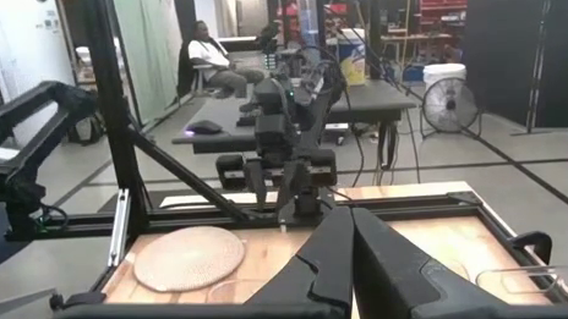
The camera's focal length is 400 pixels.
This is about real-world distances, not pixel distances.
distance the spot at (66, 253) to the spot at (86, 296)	1.97 m
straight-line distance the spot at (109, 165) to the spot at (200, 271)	3.33 m
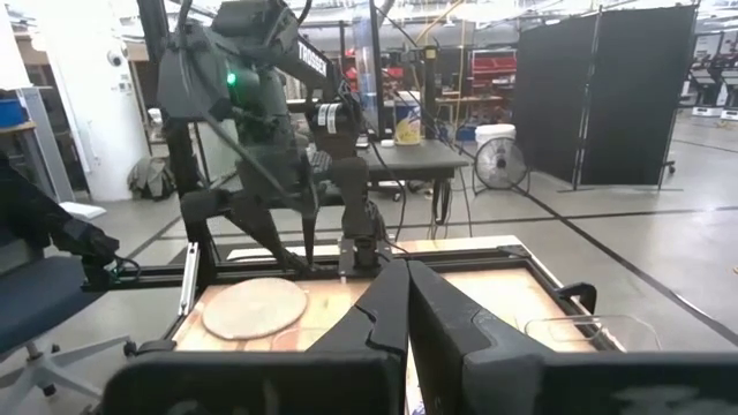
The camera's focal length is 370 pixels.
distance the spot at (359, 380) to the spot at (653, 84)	4.38 m
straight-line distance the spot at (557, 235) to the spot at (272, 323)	2.71 m
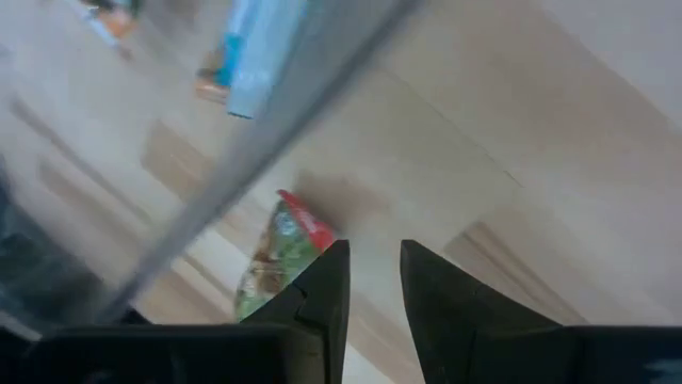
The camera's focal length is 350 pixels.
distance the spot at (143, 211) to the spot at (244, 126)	0.11 m
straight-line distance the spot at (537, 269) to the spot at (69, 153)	0.28 m
